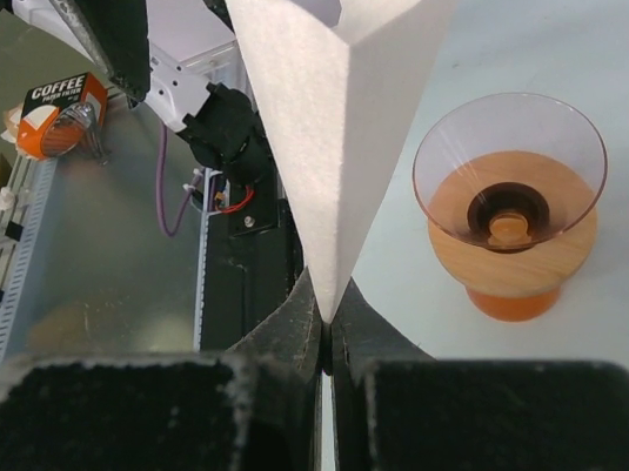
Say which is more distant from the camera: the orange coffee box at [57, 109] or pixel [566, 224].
The orange coffee box at [57, 109].

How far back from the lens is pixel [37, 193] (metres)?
About 0.857 metres.

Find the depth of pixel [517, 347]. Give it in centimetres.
About 42.8 centimetres.

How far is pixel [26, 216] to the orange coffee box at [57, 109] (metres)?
About 0.200 metres.

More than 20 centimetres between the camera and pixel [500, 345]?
Yes.

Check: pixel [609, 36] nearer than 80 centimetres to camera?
Yes.

